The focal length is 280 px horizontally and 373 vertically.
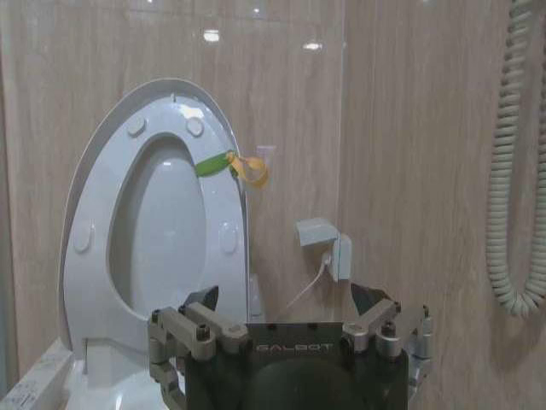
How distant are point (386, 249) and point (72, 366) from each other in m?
0.70

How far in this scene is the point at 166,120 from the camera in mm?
615

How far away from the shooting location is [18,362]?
84.9 centimetres

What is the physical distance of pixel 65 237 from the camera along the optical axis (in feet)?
1.78

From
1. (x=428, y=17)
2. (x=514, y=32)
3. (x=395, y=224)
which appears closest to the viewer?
(x=514, y=32)

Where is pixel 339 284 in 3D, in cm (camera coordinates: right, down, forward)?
(20.7, 18.9, 90.2)

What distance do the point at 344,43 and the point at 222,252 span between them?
0.68 metres

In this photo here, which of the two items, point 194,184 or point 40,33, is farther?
point 40,33

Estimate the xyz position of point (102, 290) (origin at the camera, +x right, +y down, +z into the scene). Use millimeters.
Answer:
(-350, 125, 547)

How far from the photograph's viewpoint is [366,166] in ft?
2.36

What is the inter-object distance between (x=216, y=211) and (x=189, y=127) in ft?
0.51

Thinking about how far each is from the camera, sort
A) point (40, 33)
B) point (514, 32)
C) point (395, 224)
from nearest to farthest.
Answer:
point (514, 32), point (395, 224), point (40, 33)

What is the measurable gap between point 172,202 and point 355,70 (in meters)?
0.58

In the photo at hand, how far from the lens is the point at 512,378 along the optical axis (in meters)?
0.31

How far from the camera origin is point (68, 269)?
541 mm

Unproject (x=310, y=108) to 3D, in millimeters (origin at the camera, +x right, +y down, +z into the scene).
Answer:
(117, -253, 925)

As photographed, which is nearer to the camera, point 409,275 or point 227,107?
point 409,275

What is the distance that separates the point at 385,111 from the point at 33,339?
1.14 metres

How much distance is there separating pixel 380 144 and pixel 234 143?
1.116 ft

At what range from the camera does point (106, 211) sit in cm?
56.6

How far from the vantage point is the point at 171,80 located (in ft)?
2.10

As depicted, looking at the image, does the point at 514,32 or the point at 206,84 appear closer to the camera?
the point at 514,32

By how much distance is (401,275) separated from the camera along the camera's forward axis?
1.782ft
